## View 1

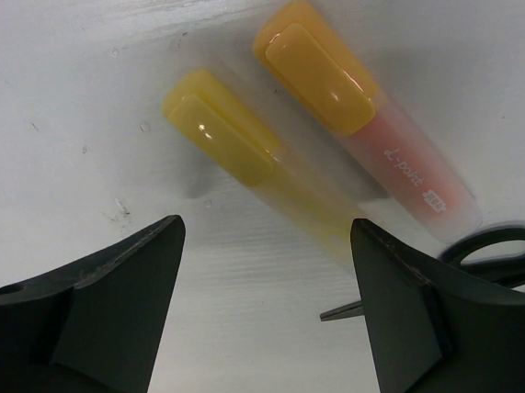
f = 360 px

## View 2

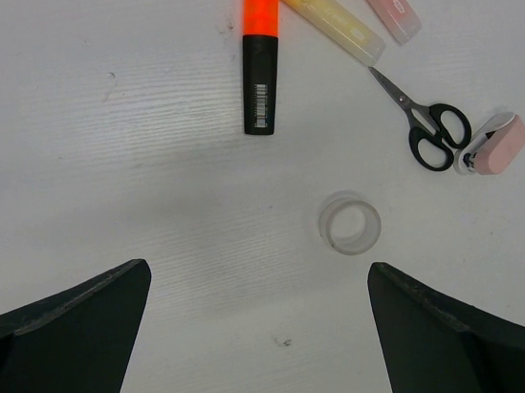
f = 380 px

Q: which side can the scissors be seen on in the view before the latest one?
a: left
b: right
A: b
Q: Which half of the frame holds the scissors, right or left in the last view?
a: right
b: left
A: a
